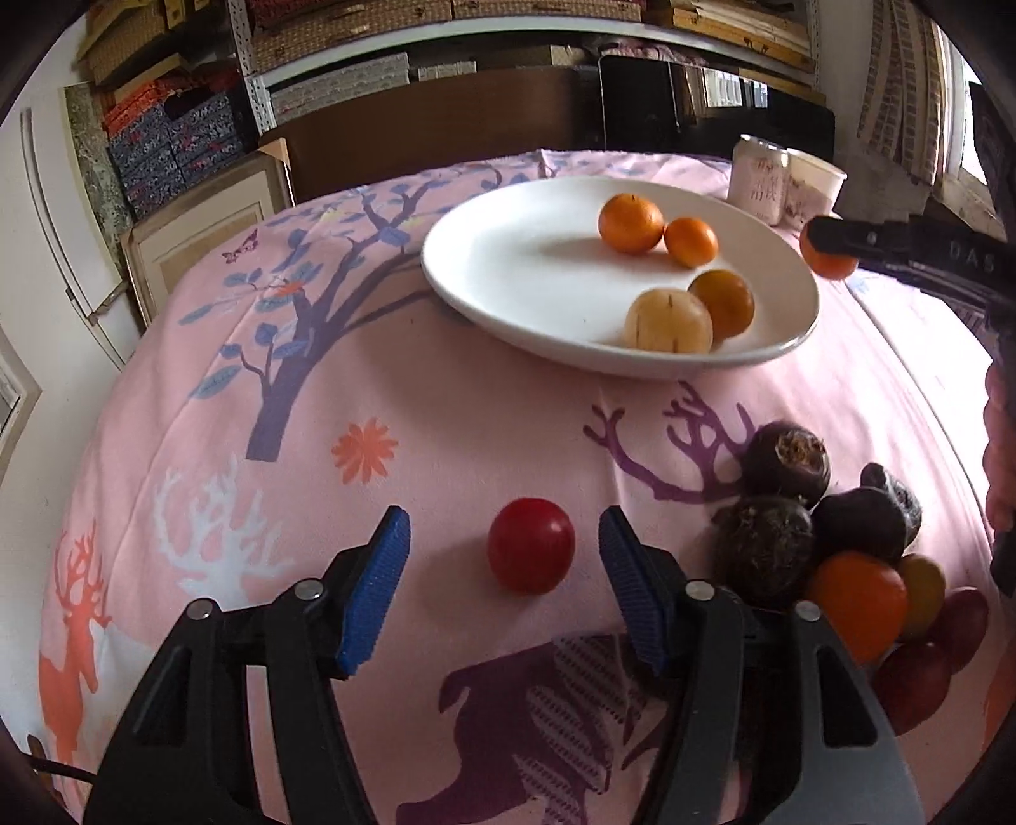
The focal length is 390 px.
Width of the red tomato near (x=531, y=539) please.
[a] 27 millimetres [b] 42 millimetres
[a] 27 millimetres
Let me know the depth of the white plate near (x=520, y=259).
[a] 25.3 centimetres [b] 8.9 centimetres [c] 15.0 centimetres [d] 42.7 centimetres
[a] 25.3 centimetres
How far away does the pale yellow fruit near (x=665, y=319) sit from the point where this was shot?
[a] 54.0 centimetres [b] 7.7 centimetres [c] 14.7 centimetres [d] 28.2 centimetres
[c] 14.7 centimetres
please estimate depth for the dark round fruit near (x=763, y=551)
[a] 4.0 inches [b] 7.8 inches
[a] 4.0 inches
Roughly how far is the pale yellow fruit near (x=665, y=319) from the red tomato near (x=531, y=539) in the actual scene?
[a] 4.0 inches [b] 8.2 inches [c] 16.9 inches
[a] 4.0 inches
